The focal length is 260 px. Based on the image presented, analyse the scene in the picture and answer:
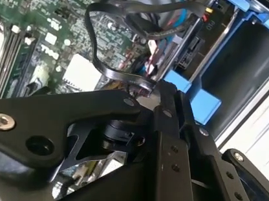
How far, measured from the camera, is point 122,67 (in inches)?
13.97

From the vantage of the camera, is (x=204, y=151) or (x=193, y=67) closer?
(x=204, y=151)

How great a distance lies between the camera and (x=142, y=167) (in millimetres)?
88

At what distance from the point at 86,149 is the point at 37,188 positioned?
0.115 feet

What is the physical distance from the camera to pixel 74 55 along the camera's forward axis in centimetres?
35.8

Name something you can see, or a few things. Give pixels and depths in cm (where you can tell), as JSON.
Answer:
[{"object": "black wire", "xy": [111, 71]}, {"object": "disk", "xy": [204, 52], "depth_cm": 19.7}, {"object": "circuit board", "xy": [14, 26], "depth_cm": 34.8}]

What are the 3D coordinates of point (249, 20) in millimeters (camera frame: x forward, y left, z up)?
(210, -97, 69)

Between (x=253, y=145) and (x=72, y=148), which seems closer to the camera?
(x=72, y=148)

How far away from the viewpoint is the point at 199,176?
0.099 metres

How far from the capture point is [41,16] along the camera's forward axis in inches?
13.89

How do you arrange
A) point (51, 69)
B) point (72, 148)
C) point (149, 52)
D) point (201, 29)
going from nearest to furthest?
point (72, 148)
point (201, 29)
point (149, 52)
point (51, 69)

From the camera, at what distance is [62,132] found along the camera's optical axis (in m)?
0.081

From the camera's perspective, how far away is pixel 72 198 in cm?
6.8

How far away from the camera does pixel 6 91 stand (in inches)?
15.16

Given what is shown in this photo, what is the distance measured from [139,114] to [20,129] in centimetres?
5.0

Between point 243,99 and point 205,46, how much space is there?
0.182 ft

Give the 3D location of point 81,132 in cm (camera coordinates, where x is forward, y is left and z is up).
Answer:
(9.6, 1.9, -1.2)

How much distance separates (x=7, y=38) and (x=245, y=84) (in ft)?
1.029
